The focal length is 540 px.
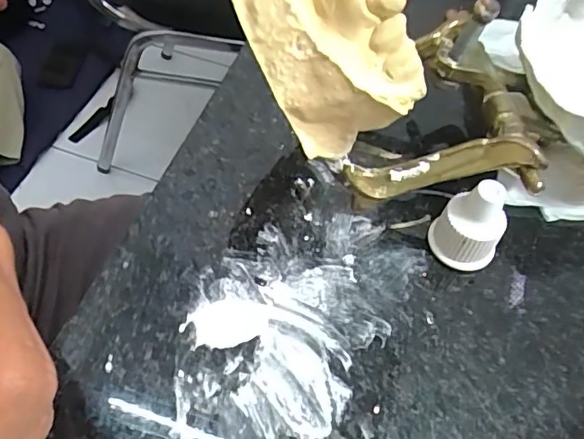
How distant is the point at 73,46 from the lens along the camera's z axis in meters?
1.408

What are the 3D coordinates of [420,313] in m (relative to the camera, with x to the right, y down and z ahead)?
(0.036, 0.026, 0.152)

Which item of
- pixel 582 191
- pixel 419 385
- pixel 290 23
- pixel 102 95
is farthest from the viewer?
pixel 102 95

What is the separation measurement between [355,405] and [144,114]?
1.303m

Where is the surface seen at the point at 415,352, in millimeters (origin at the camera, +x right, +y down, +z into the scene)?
(33, 36, 145)

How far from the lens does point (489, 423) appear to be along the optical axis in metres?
0.136

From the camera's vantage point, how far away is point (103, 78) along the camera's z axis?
4.528ft

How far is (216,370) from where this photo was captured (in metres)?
0.139

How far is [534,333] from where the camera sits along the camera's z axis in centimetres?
15.2

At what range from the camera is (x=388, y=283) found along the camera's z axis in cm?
15.7

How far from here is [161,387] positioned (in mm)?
136

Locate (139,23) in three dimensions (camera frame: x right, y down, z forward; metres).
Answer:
(-0.233, -0.299, 0.824)

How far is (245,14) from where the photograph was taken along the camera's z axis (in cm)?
11.7

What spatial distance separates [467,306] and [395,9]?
85 millimetres

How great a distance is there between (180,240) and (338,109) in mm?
64

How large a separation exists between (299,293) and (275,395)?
30mm

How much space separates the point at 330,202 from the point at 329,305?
0.036 m

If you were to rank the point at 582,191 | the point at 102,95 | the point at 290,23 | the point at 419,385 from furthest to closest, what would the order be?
the point at 102,95
the point at 582,191
the point at 419,385
the point at 290,23

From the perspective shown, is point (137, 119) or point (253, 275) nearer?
point (253, 275)

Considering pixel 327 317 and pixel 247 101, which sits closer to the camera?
pixel 327 317

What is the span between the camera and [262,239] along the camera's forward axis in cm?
16.3

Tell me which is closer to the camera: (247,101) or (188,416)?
(188,416)

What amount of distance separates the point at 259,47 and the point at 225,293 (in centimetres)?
6.8
